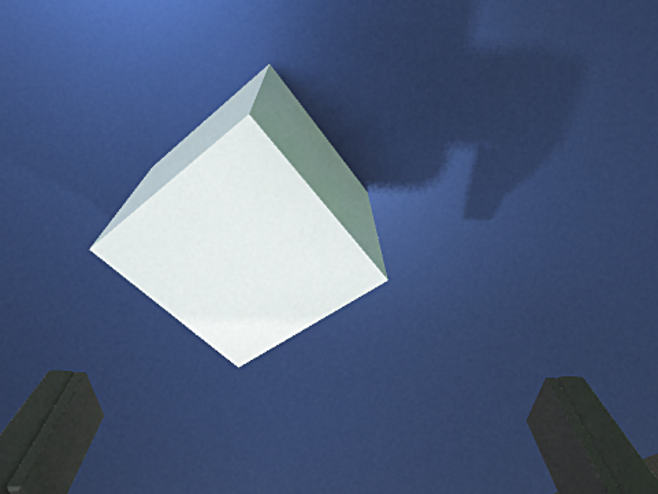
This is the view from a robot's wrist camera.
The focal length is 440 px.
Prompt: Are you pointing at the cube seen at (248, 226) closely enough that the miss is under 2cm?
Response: Nope

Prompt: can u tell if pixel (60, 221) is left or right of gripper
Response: left

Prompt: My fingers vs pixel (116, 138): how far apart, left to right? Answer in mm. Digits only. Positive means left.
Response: +56

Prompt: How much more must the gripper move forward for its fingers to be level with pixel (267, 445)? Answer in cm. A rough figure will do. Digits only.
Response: 6

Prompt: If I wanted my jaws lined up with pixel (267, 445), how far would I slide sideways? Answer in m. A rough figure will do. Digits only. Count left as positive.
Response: +0.02

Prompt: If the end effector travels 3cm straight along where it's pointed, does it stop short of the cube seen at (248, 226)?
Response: Nope

